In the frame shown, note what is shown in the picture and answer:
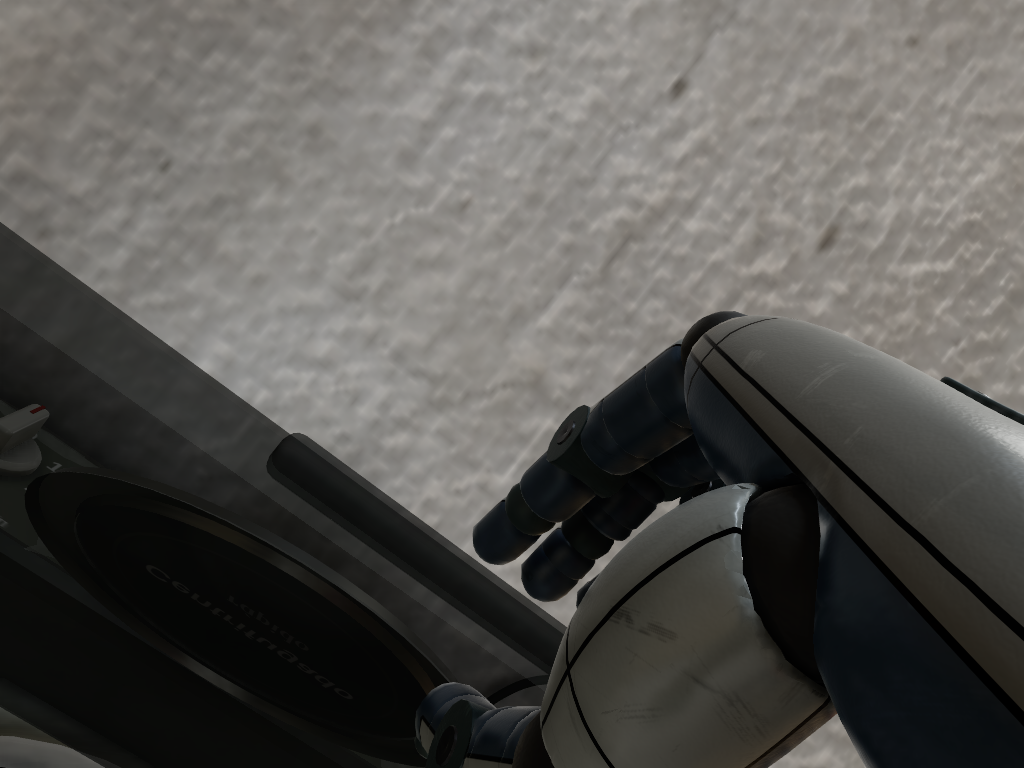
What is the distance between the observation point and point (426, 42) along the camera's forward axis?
46.6 centimetres

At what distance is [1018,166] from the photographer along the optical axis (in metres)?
0.545

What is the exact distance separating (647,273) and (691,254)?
35mm

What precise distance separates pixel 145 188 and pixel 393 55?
0.178 metres

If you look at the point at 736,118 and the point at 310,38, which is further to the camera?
the point at 736,118

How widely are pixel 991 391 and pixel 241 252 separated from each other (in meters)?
0.562

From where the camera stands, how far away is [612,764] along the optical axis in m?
0.086

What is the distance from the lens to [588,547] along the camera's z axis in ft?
0.587

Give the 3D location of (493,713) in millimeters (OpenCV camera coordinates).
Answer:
(-3, 58, 124)

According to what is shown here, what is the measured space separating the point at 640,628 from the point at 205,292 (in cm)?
43.4

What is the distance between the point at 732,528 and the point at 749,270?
46.7cm

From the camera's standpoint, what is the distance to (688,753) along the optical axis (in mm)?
81

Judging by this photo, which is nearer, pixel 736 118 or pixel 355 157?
pixel 355 157

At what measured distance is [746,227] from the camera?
20.11 inches

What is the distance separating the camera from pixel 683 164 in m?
0.500

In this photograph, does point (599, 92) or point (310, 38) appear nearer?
point (310, 38)

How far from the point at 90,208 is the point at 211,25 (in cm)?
13.7

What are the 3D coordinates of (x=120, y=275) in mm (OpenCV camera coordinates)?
(-244, -68, 443)

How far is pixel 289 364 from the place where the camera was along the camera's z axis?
18.24 inches

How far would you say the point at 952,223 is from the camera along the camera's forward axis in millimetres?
538

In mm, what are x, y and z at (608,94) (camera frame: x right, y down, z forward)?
(66, -199, 488)
